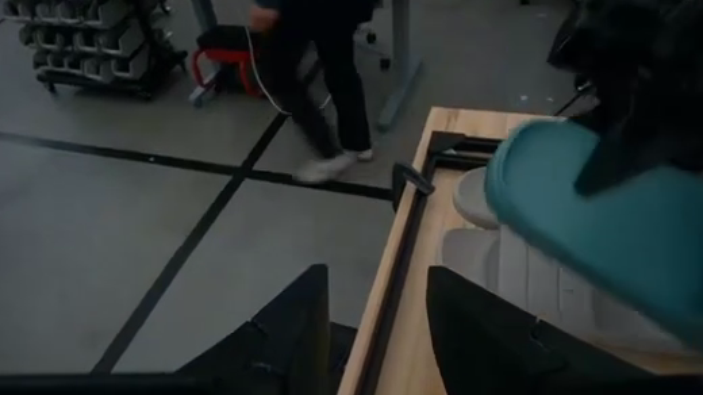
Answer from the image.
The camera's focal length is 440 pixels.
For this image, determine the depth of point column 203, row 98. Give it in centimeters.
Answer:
267.0 centimeters
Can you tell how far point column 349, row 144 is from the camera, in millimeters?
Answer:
2069 millimeters
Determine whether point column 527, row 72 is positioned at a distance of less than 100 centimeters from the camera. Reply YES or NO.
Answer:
NO
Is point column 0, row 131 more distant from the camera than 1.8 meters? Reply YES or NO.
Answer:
YES
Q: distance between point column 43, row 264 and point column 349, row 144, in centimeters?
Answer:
144.2 centimeters
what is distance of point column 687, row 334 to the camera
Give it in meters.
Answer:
0.263 meters
